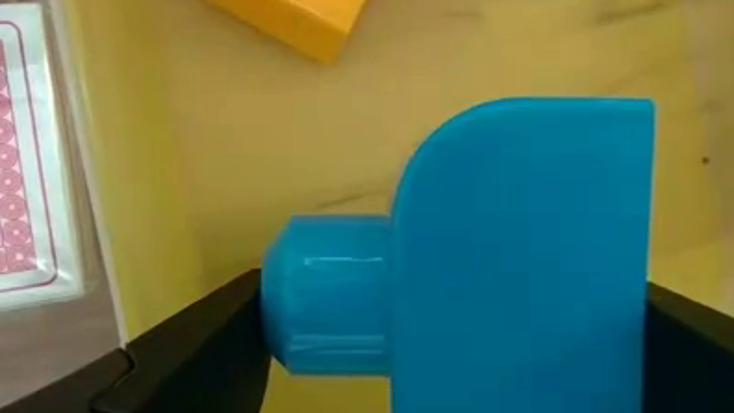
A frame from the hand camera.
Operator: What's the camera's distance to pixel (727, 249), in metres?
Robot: About 0.196 m.
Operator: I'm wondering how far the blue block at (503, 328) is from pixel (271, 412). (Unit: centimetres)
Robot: About 10.1 cm.
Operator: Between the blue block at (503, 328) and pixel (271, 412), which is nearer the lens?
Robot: The blue block at (503, 328).
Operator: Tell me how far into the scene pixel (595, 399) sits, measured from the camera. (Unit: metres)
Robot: About 0.087 m.
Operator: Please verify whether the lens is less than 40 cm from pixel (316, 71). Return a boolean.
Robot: True
